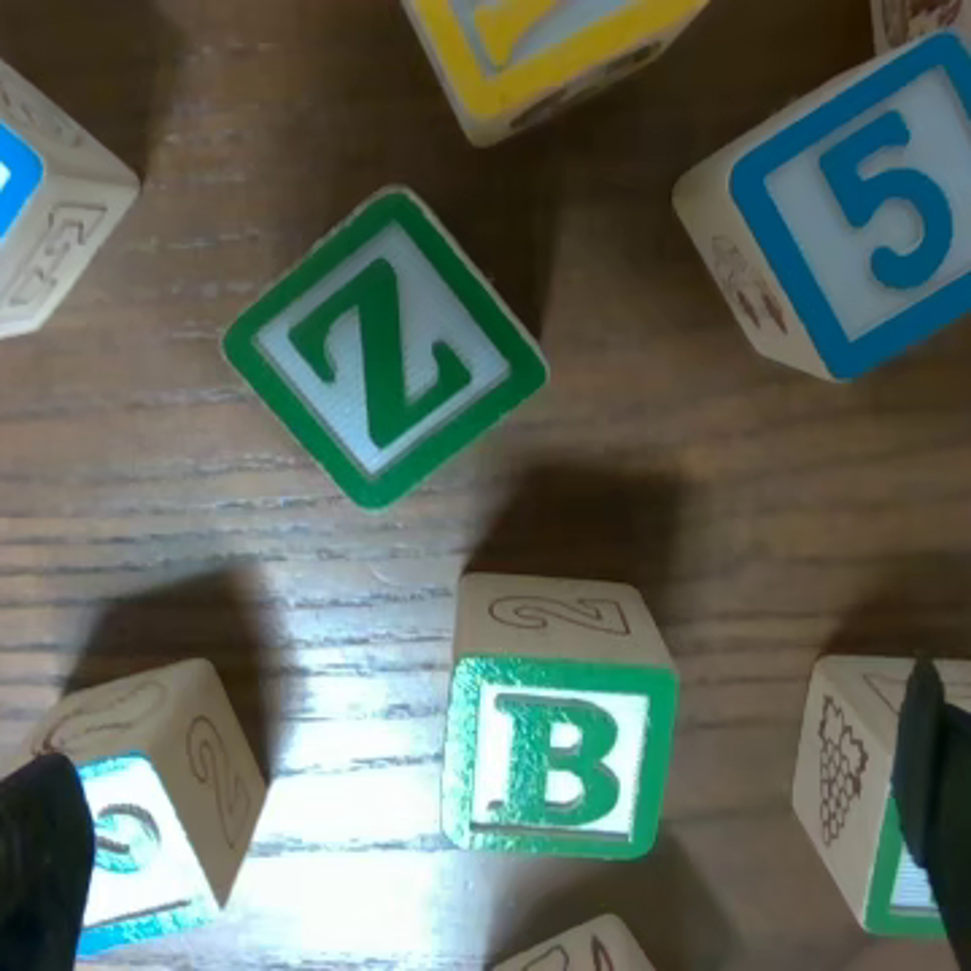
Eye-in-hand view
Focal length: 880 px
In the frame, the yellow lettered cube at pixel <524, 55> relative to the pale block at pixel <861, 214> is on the left.
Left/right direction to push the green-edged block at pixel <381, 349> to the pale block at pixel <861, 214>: right.
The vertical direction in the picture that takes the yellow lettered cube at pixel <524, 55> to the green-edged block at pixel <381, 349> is down.
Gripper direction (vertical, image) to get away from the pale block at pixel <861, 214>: down.
